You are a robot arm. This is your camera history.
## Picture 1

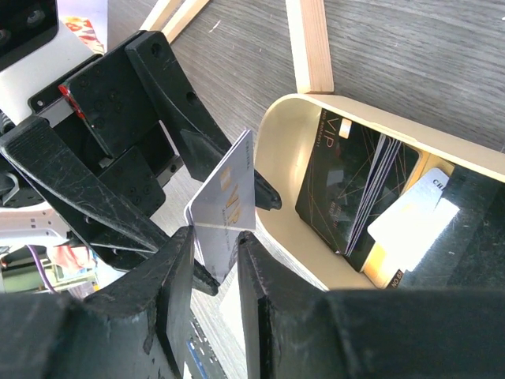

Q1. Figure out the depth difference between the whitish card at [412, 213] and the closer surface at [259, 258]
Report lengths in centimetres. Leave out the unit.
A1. 7.8

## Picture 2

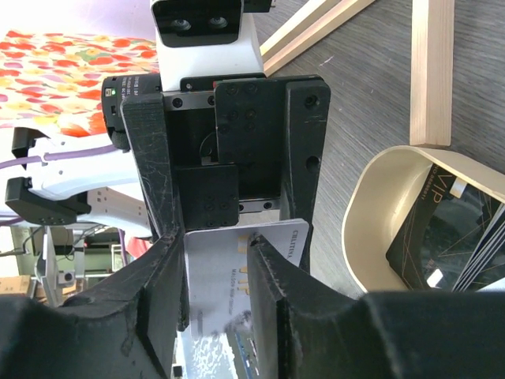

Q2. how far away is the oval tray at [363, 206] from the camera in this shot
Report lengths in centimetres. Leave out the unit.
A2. 25.7

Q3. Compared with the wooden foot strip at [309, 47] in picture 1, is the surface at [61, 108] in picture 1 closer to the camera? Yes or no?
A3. Yes.

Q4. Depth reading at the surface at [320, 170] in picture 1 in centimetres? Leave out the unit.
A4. 23.7

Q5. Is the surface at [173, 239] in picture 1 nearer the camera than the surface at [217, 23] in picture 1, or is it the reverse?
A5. surface at [173, 239] in picture 1

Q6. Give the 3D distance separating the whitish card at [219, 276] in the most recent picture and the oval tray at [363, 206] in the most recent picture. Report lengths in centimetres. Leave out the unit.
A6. 14.6

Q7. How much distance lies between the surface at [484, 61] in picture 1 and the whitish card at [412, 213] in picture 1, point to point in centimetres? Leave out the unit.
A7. 7.7

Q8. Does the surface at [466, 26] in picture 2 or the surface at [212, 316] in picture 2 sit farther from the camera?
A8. surface at [466, 26] in picture 2

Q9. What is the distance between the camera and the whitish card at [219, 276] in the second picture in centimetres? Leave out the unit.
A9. 14.9

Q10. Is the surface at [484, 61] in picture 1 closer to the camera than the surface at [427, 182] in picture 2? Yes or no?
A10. Yes.

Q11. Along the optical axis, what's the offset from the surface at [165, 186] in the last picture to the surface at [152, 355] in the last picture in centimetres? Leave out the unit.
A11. -10.1

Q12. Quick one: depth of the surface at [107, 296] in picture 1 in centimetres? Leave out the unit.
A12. 7.3

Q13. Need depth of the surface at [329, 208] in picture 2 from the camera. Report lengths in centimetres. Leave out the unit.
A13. 35.1

